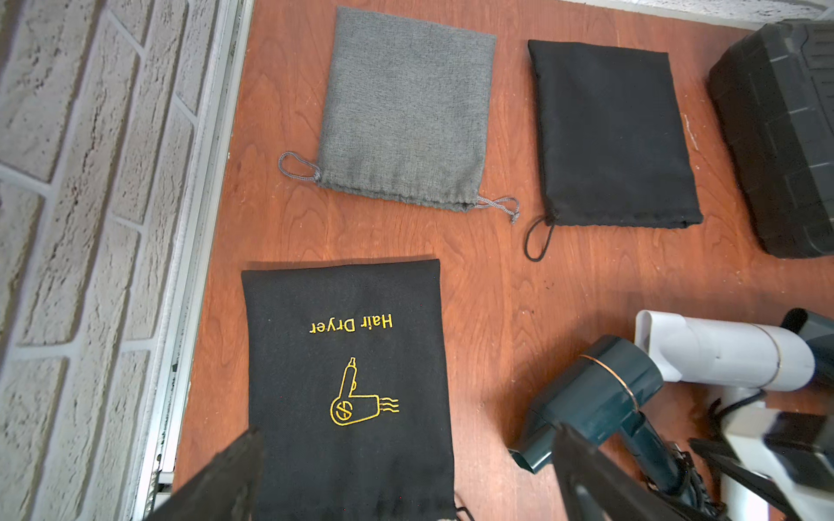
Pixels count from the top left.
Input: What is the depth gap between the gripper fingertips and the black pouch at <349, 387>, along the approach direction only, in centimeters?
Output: 16.2 cm
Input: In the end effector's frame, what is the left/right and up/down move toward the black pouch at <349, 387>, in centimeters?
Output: 6.5 cm to the left / 15.8 cm down
